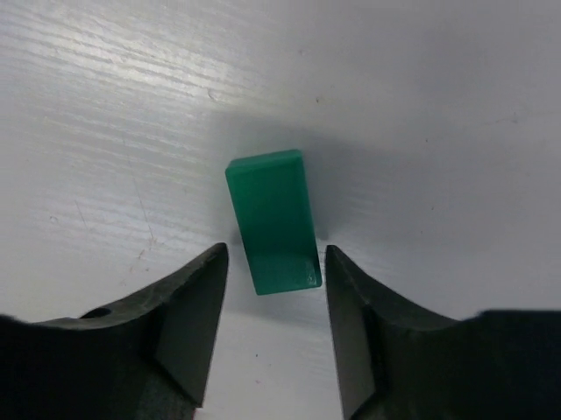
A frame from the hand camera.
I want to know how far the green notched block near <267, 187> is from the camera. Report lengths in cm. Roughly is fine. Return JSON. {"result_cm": 13}
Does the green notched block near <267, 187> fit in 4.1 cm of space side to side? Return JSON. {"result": true}
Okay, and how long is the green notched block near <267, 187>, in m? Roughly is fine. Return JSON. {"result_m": 0.06}
